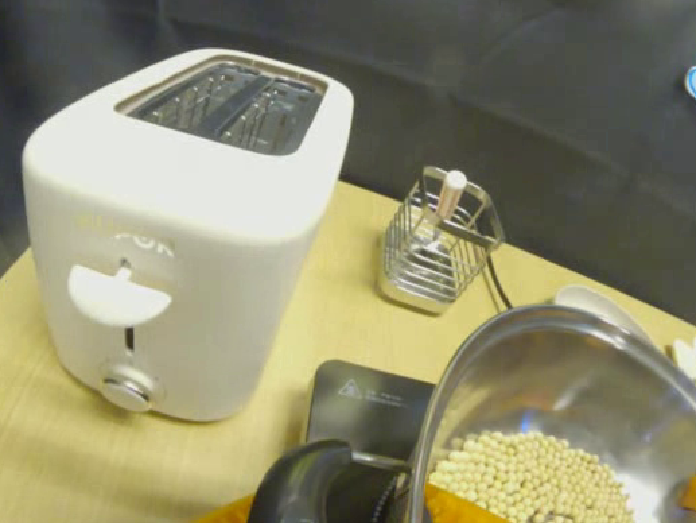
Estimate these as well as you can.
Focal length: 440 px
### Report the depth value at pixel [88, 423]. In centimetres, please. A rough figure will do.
Roughly 20 cm from the viewpoint.

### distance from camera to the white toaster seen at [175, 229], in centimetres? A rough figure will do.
Somewhere near 13 cm.

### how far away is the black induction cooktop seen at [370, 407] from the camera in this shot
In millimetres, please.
229 mm, roughly.

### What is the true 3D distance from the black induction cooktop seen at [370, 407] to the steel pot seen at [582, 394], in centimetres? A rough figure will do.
It's about 14 cm.

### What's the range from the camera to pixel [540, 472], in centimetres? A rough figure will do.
20 cm from the camera.

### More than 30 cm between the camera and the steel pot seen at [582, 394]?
No

